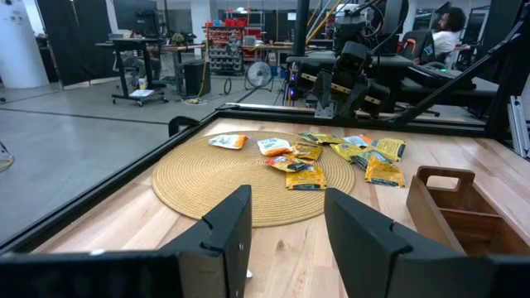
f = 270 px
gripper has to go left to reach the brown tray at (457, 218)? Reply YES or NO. NO
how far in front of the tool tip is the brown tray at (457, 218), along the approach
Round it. roughly 0.17 m
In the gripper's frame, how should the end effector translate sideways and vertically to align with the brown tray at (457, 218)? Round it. right 0.21 m, down 0.13 m
